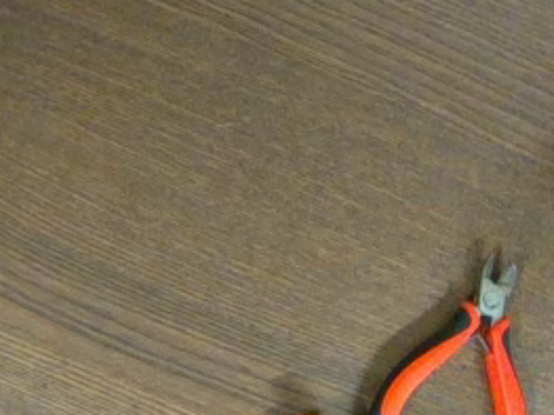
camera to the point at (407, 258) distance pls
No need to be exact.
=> From the viewpoint of this photo, the point at (407, 258) is 34 centimetres away.
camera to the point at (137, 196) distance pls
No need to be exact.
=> From the viewpoint of this photo, the point at (137, 196) is 32 centimetres away.
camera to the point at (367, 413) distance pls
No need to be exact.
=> From the viewpoint of this photo, the point at (367, 413) is 32 centimetres away.
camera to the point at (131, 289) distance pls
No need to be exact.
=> From the viewpoint of this photo, the point at (131, 289) is 32 centimetres away.
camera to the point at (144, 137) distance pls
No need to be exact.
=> From the viewpoint of this photo, the point at (144, 137) is 33 centimetres away.
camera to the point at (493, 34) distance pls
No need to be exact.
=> From the viewpoint of this photo, the point at (493, 34) is 36 centimetres away.
